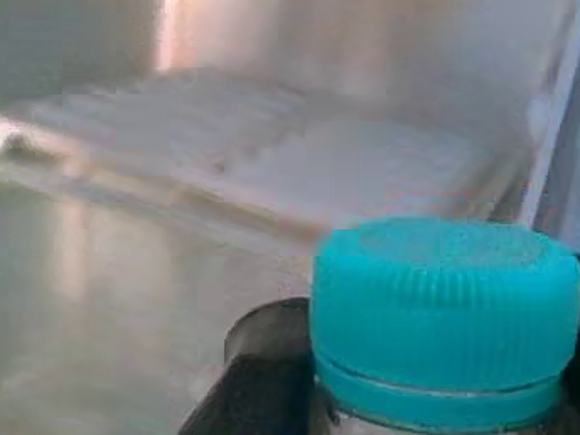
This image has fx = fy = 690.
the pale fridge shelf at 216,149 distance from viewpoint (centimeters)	35.3
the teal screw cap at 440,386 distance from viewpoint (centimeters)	6.5
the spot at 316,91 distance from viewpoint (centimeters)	52.4
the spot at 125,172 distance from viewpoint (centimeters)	35.9
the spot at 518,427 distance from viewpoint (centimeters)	6.7
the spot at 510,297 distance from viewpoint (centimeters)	6.4
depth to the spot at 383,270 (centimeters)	6.8
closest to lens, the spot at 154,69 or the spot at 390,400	spot at 390,400
